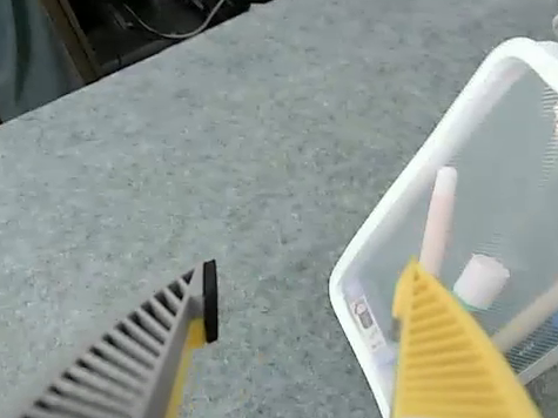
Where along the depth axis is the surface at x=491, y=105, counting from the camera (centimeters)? Around 23.8 cm
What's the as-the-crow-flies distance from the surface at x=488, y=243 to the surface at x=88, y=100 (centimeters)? Around 38.4 cm
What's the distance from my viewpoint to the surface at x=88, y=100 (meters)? Around 0.496 m
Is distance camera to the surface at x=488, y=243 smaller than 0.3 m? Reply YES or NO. YES
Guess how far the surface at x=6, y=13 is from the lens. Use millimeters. Around 880 mm
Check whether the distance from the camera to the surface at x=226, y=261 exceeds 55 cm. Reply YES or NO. NO
